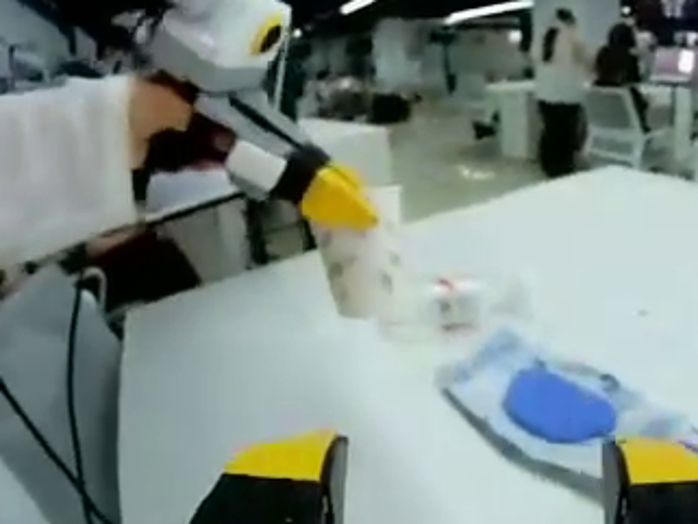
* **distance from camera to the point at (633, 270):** 56.4 cm
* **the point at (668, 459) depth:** 7.8 cm
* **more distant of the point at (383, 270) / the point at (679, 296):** The point at (679, 296)
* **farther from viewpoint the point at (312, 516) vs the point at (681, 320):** The point at (681, 320)
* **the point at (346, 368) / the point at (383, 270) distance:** 24.2 cm
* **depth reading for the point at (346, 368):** 50.3 cm
